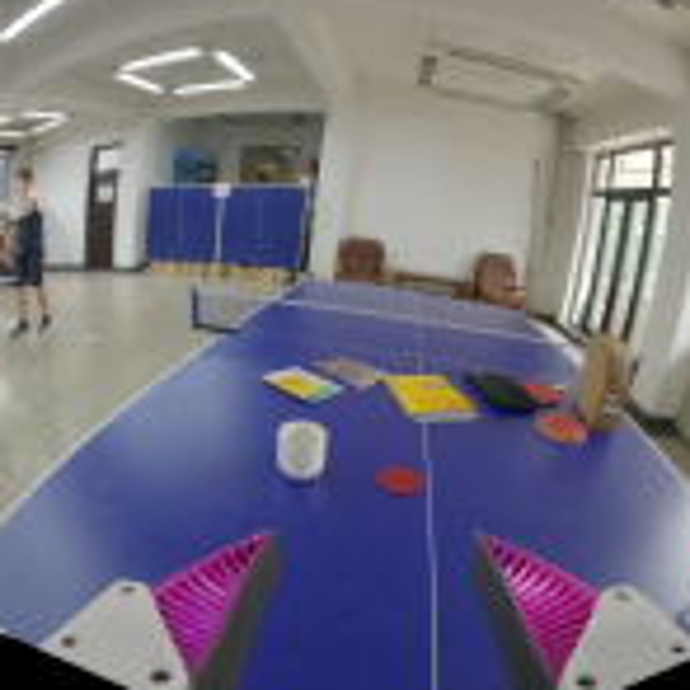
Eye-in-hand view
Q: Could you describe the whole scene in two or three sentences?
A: The view looks along a blue table tennis table with white lines, where books, a white cup, a flat red disc and paddles are laid out. Behind it are two brown armchairs against a pale wall, blue panels and a large window on the right. A person in dark clothes stands on the left side of the room.
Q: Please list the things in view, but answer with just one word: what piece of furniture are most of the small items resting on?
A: Table
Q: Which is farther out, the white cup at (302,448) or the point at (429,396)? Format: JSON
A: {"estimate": "point at (429,396)"}
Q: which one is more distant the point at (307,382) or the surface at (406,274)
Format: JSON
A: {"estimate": "surface at (406,274)"}
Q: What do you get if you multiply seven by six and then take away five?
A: Thirty-seven
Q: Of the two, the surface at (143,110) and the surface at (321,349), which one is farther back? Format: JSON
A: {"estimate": "surface at (143,110)"}
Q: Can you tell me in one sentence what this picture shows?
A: A gripper with pink-ribbed fingers faces a blue table tennis table with a few small objects scattered on it, in a bright indoor hall.
